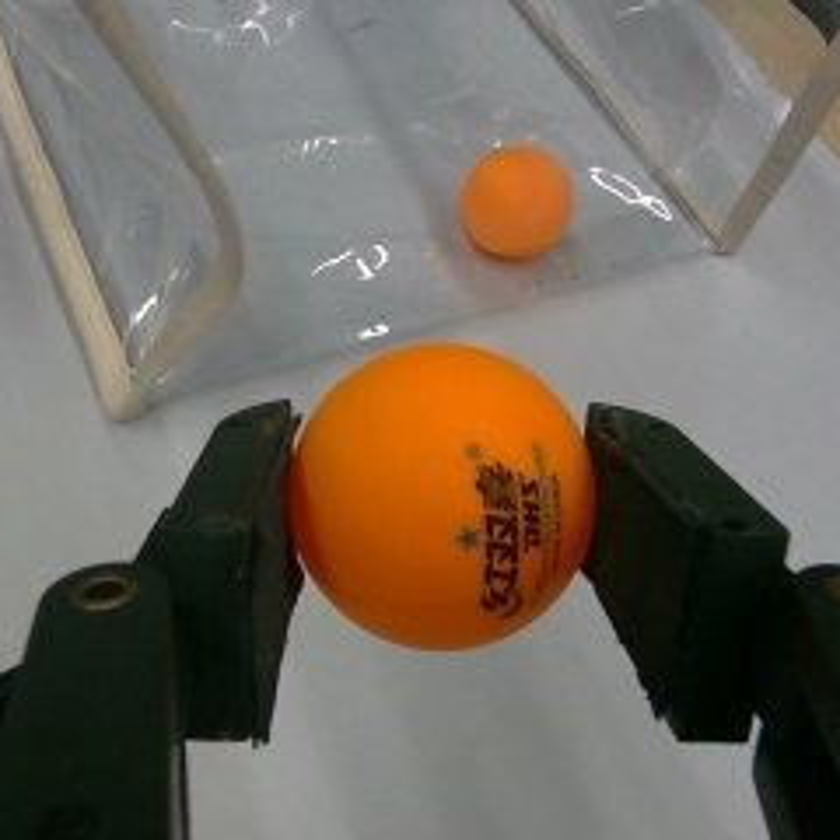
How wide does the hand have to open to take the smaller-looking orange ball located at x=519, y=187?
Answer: 3.8 cm.
